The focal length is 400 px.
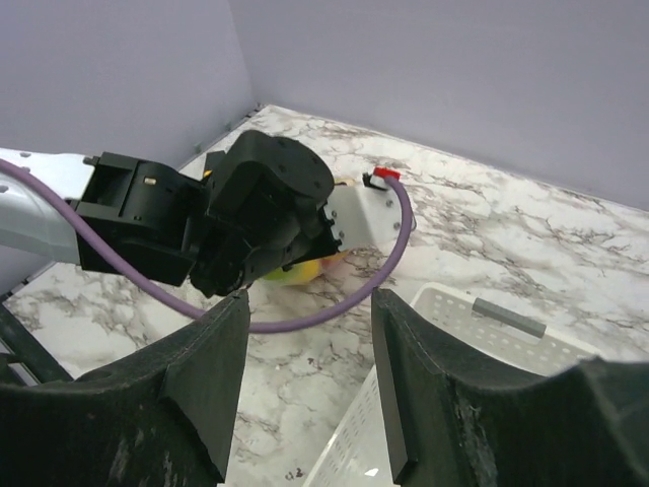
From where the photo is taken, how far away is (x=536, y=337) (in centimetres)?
44.4

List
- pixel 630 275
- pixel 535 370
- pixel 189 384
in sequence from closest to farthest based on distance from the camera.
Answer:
pixel 189 384, pixel 535 370, pixel 630 275

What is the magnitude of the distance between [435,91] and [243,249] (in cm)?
58.7

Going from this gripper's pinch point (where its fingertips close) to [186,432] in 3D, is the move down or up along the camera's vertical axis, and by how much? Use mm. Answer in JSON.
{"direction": "down", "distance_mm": 19}

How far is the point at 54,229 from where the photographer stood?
9.87 inches

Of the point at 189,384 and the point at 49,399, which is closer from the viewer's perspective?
the point at 49,399

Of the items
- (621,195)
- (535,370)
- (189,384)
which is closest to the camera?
(189,384)

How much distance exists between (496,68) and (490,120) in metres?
0.092

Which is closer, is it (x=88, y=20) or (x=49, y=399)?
(x=49, y=399)

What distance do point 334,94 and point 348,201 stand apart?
0.608 metres

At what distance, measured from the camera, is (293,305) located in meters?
0.597

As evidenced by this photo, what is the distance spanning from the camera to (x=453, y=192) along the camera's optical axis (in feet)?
2.353

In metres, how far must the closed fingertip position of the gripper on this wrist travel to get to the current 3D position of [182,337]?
0.060

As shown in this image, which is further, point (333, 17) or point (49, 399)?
point (333, 17)

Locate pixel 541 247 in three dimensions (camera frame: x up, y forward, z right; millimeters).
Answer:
(-1, 614, 332)

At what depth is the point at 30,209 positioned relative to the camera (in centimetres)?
24.2

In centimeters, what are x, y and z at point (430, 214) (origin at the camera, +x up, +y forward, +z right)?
(5.5, 68.8, 17.8)

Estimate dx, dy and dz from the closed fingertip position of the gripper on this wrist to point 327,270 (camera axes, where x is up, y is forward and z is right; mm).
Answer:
(-18, 482, 5)

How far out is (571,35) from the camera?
0.545 meters

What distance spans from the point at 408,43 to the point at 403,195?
0.503 m

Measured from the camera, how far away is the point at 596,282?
1.844 ft

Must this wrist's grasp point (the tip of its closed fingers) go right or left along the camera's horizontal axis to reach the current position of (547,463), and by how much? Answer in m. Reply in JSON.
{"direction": "right", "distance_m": 0.027}

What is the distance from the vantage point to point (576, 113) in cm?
60.9

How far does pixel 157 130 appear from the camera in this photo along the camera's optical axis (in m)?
0.854

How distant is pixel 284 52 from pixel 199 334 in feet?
2.974

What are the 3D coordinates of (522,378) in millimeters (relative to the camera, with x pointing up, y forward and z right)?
(-22, 65, 32)

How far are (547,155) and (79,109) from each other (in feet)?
2.744
